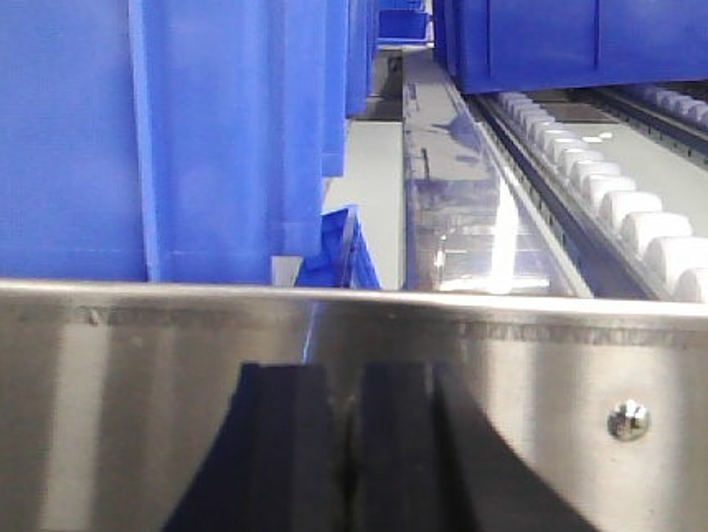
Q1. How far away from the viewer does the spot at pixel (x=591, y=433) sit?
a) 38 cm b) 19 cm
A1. b) 19 cm

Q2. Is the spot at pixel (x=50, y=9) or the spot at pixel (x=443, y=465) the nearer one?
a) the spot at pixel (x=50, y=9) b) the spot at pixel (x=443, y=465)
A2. b) the spot at pixel (x=443, y=465)

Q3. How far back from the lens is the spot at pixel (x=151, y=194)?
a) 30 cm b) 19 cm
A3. b) 19 cm

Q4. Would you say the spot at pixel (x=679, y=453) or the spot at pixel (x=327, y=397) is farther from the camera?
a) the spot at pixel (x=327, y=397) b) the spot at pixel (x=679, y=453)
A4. b) the spot at pixel (x=679, y=453)

